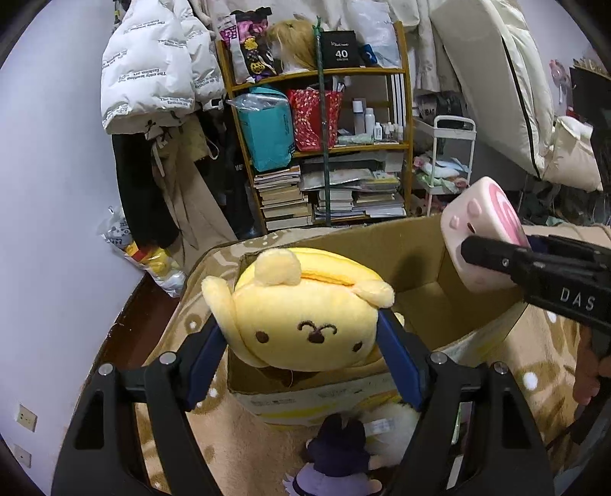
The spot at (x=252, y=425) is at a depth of 7 inches.
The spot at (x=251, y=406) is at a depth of 5 inches.
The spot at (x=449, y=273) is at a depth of 10 inches.
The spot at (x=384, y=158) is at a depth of 37 inches.
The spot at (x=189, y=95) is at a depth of 20 inches.
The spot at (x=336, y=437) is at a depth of 5 inches.
